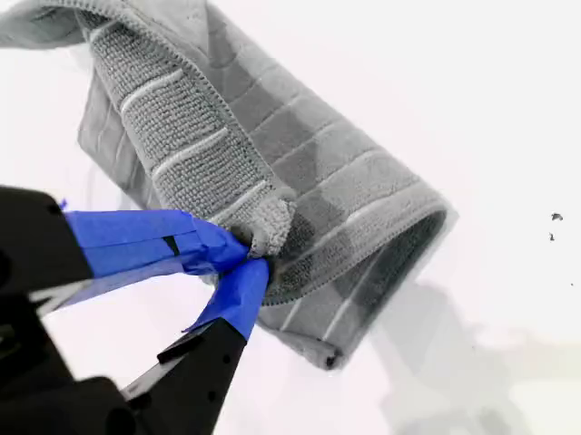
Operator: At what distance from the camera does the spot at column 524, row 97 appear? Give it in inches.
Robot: 6.5 inches
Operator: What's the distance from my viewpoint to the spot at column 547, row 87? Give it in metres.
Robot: 0.160 metres
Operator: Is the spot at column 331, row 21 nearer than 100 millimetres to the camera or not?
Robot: no
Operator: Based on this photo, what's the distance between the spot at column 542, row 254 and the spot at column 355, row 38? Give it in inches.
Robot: 5.1 inches
